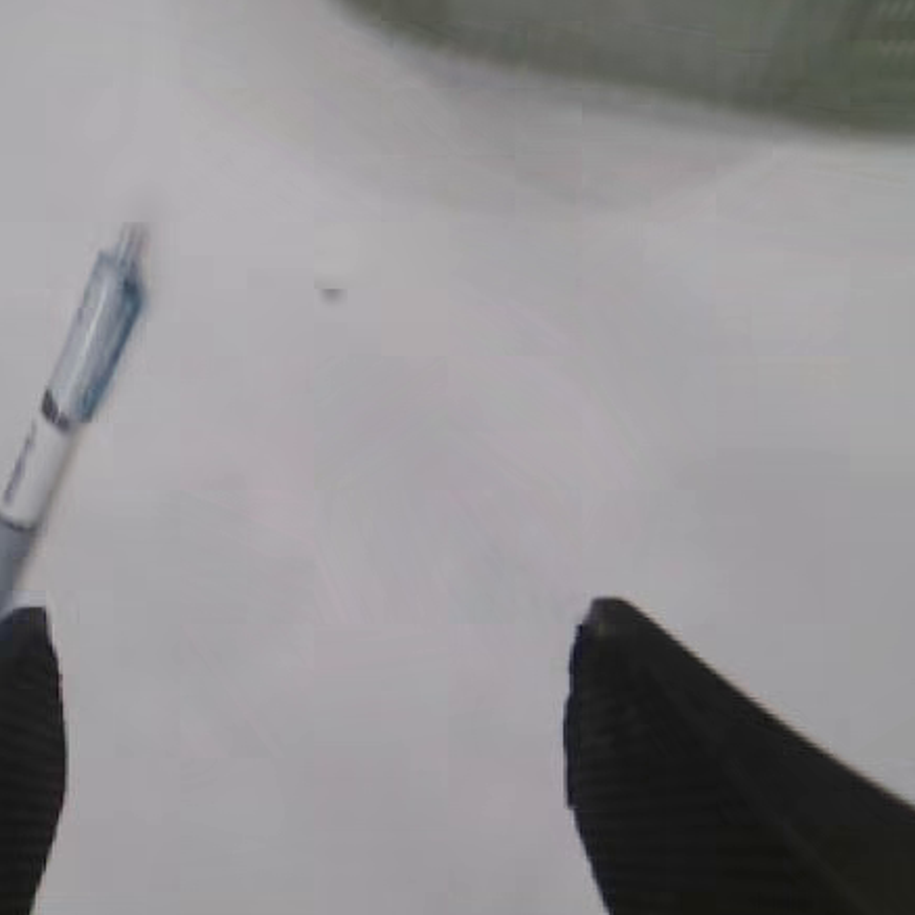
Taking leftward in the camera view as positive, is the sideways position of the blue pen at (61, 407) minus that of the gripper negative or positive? positive
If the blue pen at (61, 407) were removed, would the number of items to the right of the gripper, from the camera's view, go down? no
